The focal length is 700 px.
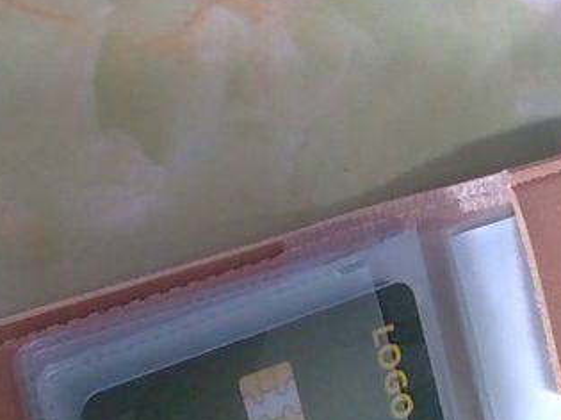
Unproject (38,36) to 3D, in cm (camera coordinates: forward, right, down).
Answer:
(10.0, -3.6, -2.6)

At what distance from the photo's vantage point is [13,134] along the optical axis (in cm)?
9.8

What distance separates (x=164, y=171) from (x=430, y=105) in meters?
0.051

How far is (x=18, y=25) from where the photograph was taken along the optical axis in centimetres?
9.8

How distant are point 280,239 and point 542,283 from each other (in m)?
0.050

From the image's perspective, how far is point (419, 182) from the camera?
0.127m

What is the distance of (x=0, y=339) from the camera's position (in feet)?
0.319

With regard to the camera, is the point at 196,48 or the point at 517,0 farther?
the point at 517,0

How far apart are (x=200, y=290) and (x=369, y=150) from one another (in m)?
0.040

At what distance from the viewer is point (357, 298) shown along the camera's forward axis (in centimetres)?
11.3

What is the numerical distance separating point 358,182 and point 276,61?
2.5 cm

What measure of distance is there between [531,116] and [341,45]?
43mm

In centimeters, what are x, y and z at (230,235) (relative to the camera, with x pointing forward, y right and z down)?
(11.2, -0.8, 0.4)

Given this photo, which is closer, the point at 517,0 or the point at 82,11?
the point at 82,11

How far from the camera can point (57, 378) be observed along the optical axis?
97mm

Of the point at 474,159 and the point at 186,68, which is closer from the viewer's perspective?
the point at 186,68

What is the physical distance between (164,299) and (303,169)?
0.032 metres

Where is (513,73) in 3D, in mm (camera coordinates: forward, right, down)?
(137, 44, -26)

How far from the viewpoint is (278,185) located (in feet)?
0.379

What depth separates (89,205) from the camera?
103 mm

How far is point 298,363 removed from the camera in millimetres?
108
